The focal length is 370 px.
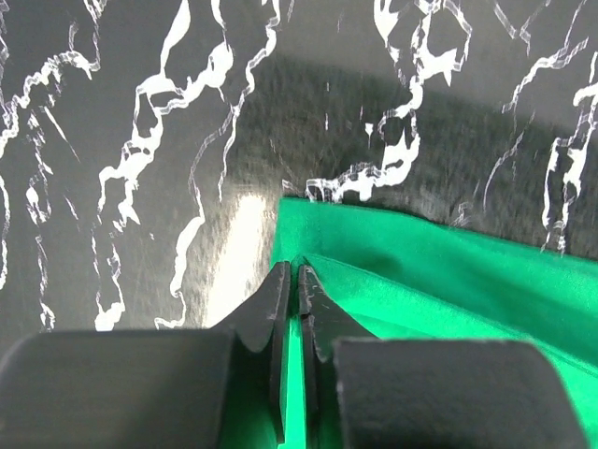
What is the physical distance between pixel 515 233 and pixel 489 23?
0.108 meters

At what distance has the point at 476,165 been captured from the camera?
0.190 metres

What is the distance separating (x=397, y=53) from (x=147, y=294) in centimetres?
19.2

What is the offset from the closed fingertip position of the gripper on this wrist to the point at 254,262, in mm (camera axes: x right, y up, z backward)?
(-24, 0, -57)

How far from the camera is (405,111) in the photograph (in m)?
0.188

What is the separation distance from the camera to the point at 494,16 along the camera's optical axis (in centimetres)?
17.8

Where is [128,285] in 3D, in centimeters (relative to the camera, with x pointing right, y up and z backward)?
(-10.2, -3.4, -21.5)

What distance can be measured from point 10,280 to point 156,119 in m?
0.135

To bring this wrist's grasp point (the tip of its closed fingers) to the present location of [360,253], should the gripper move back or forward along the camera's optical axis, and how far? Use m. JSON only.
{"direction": "forward", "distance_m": 0.043}

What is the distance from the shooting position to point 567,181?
0.618ft

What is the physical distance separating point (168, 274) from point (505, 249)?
187 mm

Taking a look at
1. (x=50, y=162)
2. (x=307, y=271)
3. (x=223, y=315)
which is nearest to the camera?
(x=223, y=315)

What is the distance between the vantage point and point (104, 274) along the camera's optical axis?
215 mm

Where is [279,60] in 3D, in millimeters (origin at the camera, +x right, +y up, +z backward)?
(-11, 87, -188)

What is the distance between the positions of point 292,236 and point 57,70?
0.514ft

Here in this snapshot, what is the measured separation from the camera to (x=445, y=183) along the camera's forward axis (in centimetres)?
19.3

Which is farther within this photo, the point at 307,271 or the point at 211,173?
the point at 211,173

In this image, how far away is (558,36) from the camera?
0.582ft

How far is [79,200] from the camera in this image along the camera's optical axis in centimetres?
20.8

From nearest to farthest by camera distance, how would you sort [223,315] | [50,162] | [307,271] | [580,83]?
[223,315] → [307,271] → [580,83] → [50,162]

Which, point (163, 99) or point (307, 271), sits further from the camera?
point (163, 99)

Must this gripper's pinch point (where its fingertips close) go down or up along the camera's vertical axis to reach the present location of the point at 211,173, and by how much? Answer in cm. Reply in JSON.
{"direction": "up", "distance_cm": 4.9}

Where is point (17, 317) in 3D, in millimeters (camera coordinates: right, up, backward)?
(-176, -56, -223)

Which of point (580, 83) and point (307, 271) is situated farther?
point (580, 83)

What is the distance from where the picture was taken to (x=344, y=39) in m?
0.184

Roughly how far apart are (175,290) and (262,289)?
118mm

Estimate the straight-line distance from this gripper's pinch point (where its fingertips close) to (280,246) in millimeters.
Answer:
54
